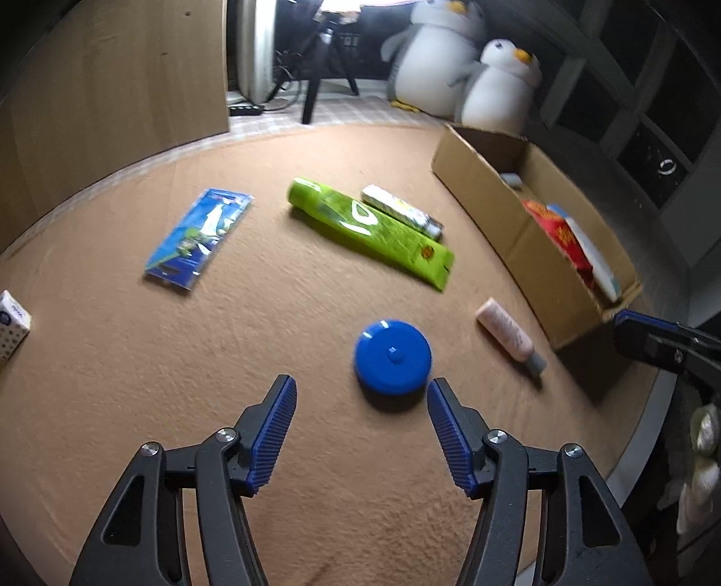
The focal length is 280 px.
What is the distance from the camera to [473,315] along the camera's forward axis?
0.211 metres

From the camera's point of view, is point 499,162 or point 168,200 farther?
point 499,162

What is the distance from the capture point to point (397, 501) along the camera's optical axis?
0.138 m

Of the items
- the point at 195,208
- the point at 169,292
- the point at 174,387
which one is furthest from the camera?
the point at 195,208

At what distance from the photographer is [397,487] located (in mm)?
143

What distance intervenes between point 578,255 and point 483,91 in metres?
0.301

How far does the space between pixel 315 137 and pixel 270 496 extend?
381 millimetres

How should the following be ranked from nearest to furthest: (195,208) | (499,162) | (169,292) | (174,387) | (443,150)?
(174,387)
(169,292)
(195,208)
(443,150)
(499,162)

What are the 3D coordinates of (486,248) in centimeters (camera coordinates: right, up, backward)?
(12.4, 5.9, -25.3)

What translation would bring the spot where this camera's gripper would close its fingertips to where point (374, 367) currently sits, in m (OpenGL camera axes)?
(0.008, -0.001, -0.035)

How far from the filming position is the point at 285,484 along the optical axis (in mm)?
135

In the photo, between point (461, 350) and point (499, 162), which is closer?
point (461, 350)

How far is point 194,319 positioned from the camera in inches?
6.88

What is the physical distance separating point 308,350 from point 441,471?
118 mm

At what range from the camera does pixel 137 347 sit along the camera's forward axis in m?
0.155

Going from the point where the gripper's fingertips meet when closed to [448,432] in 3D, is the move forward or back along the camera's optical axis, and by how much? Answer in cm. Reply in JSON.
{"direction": "back", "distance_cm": 4.8}

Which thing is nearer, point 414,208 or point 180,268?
point 180,268

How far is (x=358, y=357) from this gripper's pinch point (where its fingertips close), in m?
0.039

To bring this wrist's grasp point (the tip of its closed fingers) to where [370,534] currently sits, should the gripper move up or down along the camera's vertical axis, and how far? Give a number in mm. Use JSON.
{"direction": "down", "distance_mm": 101}

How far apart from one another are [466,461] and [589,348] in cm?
25.6

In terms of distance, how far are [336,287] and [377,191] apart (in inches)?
4.48

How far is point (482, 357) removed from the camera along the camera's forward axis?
194mm

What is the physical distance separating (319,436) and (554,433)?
186 millimetres

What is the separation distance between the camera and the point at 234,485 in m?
0.060

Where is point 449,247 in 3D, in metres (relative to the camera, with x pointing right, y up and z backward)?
(0.081, 0.055, -0.244)

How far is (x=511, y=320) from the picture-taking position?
19.2cm

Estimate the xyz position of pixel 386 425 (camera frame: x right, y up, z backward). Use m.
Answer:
(0.015, -0.073, -0.162)
